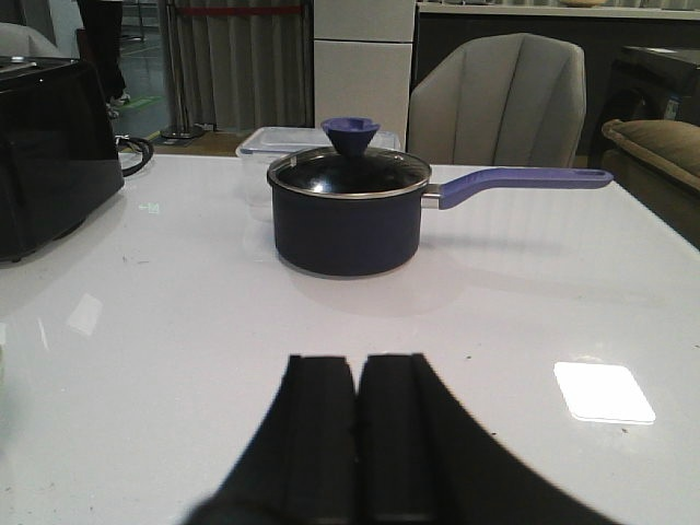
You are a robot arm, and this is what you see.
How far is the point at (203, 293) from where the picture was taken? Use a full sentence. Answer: The picture puts the point at (203, 293) at a depth of 50.7 centimeters.
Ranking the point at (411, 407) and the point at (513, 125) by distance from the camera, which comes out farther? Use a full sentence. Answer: Of the pair the point at (411, 407) and the point at (513, 125), the one farther out is the point at (513, 125).
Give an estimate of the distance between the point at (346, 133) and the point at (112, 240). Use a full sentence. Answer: From the point at (346, 133) to the point at (112, 240) it is 29.3 centimeters.
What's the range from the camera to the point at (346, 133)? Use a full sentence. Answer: The distance between the lens and the point at (346, 133) is 53.6 centimeters.
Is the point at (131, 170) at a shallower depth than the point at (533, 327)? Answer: No.
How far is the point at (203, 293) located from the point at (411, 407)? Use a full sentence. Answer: In the real scene, the point at (203, 293) and the point at (411, 407) are separated by 43.4 centimeters, point to point.
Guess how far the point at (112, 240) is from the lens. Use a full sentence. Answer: The point at (112, 240) has a depth from the camera of 61.0 centimeters.
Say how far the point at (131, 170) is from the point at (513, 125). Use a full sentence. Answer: As the crow flies, the point at (131, 170) to the point at (513, 125) is 111.4 centimeters.
